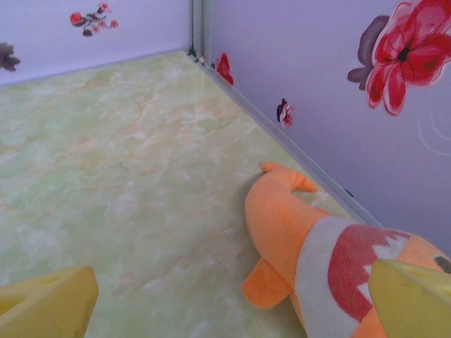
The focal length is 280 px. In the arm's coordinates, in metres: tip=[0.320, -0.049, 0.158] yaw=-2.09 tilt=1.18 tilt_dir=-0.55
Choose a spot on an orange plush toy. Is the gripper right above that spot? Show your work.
Orange plush toy: at (303, 232)
Where the gripper would land: below the image
Error right in the image: about 0.057 m
Error up in the image: about 0.063 m
Image right, in the arm's axes = (cos(yaw), sin(yaw)) = (cos(-2.09), sin(-2.09)) = (-0.496, -0.868)
Image up, in the arm's axes = (-sin(yaw), cos(yaw)) = (0.868, -0.496)
Move = error right * image right + error up * image up = 0.057 * (-0.496, -0.868) + 0.063 * (0.868, -0.496) = (0.026, -0.081) m
Goal = tip + move = (0.320, -0.049) + (0.026, -0.081) = (0.346, -0.130) m
Distance to move = sqrt(0.026^2 + (-0.081)^2) = 0.085 m
Lined up (within 0.02 m)? 0.085 >= 0.02, so no
